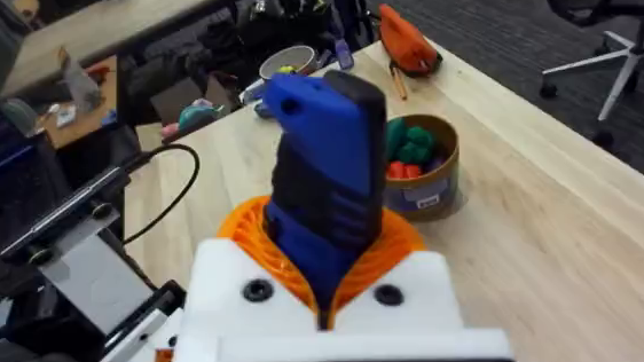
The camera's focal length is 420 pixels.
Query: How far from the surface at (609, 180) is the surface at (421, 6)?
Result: ~268.5 centimetres.
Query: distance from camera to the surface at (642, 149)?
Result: ~159.5 centimetres.
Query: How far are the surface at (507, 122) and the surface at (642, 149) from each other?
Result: ~125.6 centimetres.
